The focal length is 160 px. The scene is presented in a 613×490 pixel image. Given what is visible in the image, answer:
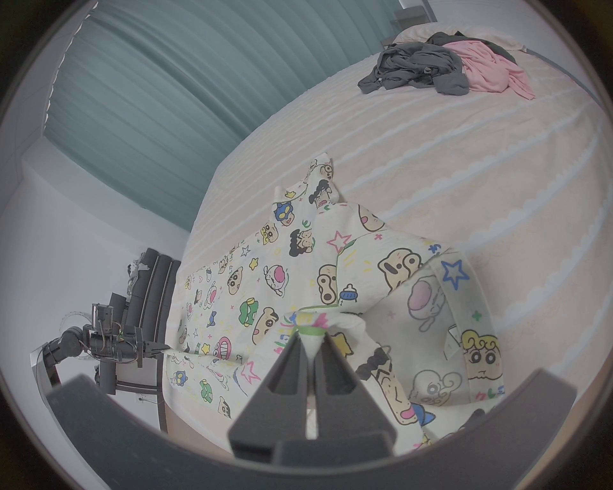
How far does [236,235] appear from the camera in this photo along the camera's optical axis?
39.2 centimetres

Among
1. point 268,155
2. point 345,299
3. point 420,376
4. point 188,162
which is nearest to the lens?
point 420,376

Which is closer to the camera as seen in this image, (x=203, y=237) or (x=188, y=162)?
(x=203, y=237)

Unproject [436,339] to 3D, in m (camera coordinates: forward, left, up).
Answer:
(0.105, -0.111, -0.079)

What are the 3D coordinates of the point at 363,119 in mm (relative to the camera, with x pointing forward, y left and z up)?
(309, -131, 289)

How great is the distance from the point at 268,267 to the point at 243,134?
1.471 m

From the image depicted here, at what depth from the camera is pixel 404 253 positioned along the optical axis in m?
0.137

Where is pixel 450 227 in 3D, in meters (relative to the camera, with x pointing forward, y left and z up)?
(0.136, -0.150, 0.019)

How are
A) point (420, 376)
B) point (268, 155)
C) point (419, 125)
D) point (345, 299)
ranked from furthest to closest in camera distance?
point (268, 155)
point (419, 125)
point (345, 299)
point (420, 376)

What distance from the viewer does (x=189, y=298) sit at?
1.375ft

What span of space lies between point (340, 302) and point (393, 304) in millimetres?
54

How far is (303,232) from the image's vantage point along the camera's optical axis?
245mm

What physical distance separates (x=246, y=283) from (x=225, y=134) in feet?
4.940

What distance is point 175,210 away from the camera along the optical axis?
1.746 meters

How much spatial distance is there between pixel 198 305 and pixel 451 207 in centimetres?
51.6

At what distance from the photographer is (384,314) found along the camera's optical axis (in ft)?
0.470

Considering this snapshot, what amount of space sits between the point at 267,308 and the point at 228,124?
1547 millimetres

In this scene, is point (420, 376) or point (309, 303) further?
point (309, 303)

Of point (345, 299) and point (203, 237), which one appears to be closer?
point (345, 299)

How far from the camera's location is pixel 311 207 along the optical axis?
249mm

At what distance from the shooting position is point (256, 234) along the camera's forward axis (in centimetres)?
32.0

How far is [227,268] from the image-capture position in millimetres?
340

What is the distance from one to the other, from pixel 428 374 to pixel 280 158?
0.538 meters
